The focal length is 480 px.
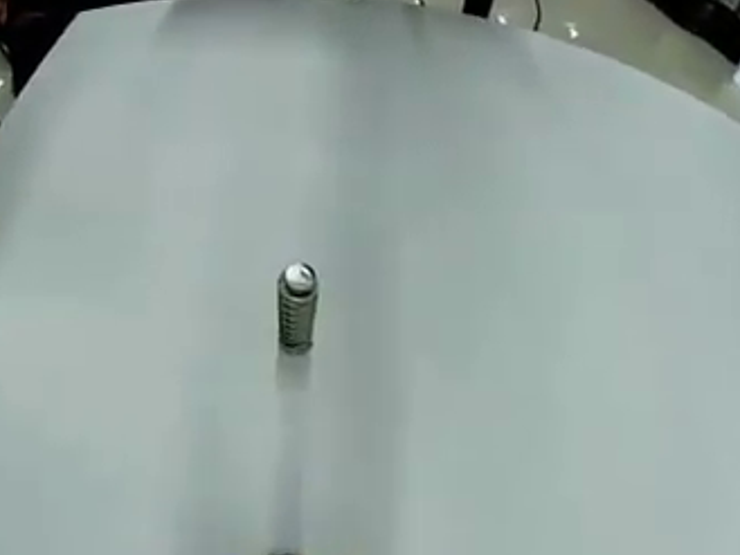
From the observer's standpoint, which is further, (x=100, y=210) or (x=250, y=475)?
(x=100, y=210)

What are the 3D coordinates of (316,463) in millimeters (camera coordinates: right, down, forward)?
(-22, 80, 194)

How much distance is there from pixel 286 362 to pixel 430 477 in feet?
0.279

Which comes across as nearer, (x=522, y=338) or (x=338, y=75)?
(x=522, y=338)

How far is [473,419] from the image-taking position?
218 millimetres

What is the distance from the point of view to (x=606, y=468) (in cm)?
21.7

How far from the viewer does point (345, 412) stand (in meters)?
0.208

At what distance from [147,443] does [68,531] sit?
56 mm

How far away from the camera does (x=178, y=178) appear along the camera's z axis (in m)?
0.266

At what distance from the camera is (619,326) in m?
0.266

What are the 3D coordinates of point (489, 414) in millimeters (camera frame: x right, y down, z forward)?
(60, 64, 221)

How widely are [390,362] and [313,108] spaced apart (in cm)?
18.8

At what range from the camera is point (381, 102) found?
33.2cm

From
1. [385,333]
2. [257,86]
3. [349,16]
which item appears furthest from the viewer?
[349,16]

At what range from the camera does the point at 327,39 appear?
0.373 metres

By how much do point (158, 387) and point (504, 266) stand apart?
19.8 cm

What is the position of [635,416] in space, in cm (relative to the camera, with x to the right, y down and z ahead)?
(15.7, 7.0, 23.6)

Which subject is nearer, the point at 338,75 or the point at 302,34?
the point at 338,75

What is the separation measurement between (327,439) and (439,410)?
56 millimetres

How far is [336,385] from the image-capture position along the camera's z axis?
215 mm

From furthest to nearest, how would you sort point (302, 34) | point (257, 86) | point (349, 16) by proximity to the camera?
point (349, 16), point (302, 34), point (257, 86)

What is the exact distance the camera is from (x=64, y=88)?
0.306 meters

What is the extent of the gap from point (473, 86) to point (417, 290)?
0.213 metres
